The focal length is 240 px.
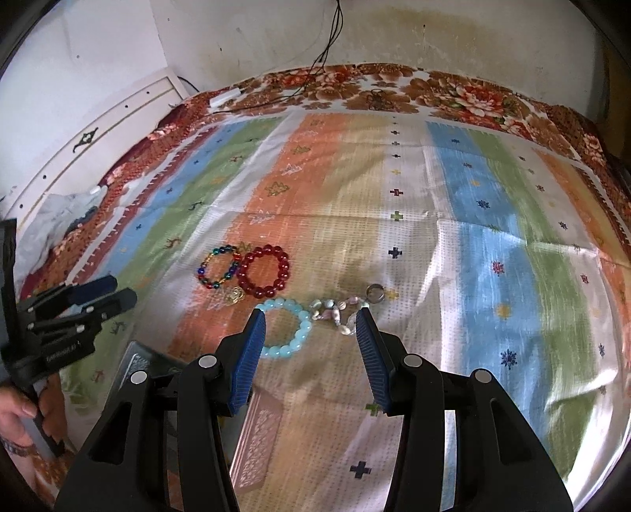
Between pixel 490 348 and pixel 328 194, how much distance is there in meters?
0.304

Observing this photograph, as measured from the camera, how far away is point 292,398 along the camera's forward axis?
0.640 ft

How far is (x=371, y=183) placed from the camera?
0.365m

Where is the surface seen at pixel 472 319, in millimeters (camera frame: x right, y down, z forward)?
(169, 66, 214)

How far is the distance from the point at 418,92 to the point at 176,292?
0.869m

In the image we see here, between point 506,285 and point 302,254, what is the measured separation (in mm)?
264

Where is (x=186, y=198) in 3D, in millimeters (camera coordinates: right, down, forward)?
(-255, -119, 427)

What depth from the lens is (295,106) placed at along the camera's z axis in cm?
66.1

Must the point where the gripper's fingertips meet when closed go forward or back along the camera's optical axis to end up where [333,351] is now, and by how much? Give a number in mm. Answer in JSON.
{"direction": "forward", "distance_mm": 91}

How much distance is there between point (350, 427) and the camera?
16.5cm

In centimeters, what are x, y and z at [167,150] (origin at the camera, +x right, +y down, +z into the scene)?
(-49.1, -35.9, 64.3)

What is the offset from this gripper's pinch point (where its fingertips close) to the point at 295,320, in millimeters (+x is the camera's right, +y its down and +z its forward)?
(-21, 29, 118)

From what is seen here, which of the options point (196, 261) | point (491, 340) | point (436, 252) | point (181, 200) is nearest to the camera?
point (491, 340)

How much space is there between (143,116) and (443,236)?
1.261 metres

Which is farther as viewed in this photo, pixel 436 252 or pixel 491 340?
pixel 436 252

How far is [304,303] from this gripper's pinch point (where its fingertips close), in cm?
13.1

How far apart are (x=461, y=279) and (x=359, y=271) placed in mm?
123

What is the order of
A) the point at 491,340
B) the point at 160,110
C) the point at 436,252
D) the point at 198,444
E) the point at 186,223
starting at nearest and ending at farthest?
the point at 198,444 → the point at 491,340 → the point at 436,252 → the point at 186,223 → the point at 160,110

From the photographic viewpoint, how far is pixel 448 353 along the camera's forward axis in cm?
19.2

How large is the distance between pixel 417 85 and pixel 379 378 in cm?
91.6

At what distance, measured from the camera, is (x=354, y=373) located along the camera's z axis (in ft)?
0.657

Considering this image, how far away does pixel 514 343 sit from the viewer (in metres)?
0.183

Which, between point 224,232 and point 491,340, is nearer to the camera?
point 491,340

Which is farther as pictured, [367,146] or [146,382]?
[367,146]

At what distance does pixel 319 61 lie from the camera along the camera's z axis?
2.479ft

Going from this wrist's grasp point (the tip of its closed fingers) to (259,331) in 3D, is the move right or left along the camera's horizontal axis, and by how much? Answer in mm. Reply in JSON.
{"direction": "left", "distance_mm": 27}

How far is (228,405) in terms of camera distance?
62 millimetres
